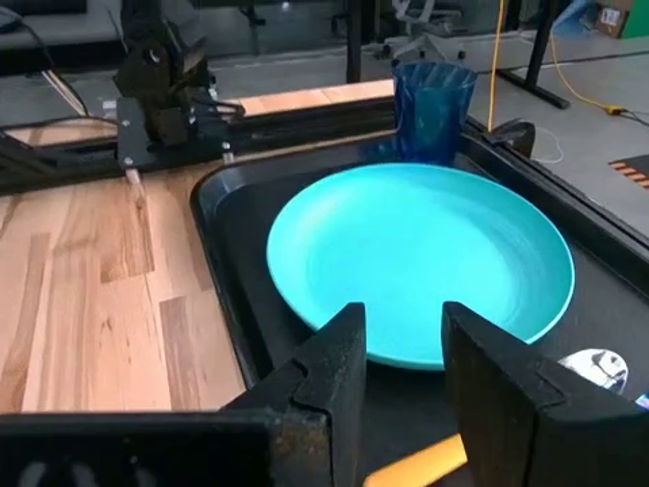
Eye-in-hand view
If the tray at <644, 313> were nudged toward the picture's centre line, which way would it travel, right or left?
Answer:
left
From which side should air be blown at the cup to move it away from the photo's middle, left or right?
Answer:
left
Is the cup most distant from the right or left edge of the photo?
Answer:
left
